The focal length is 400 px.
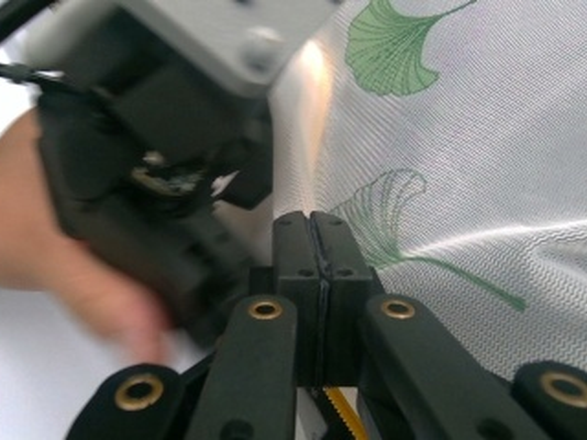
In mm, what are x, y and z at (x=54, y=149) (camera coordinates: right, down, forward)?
(-63, -19, 102)

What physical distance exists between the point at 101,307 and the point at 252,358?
0.069m

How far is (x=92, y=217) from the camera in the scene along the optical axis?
0.106m

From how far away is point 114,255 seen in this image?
11.2 cm

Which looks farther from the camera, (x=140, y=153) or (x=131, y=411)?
(x=140, y=153)

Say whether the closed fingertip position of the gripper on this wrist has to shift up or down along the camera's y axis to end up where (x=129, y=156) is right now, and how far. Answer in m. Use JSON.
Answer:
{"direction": "up", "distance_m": 0.023}

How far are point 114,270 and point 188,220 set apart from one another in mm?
26

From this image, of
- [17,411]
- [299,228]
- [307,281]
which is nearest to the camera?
[307,281]

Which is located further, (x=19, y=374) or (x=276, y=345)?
(x=19, y=374)

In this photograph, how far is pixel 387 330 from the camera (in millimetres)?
66

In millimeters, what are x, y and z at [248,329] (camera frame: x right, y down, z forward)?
(-8, 18, 66)

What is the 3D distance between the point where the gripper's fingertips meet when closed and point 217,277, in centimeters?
2.9

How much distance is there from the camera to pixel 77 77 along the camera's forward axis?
0.302 feet

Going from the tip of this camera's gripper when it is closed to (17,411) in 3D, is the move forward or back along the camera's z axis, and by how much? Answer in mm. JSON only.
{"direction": "forward", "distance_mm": 57}

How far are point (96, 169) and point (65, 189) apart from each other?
0.011 m

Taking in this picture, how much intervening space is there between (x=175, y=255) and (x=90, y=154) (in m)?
0.035

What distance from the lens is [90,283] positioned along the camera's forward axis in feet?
0.370

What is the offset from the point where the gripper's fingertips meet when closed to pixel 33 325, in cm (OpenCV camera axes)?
(-13.3, 4.7, 8.0)

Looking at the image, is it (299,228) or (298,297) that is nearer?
(298,297)

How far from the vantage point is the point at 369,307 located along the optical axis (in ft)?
0.237

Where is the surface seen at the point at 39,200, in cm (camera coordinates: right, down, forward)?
(-7.8, -0.6, 11.8)

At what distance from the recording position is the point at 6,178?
123 mm

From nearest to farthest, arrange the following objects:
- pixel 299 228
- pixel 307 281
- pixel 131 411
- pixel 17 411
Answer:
1. pixel 131 411
2. pixel 307 281
3. pixel 299 228
4. pixel 17 411

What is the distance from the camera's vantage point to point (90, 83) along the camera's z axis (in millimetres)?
92

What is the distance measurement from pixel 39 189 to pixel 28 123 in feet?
0.086

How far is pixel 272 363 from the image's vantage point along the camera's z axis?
59 millimetres
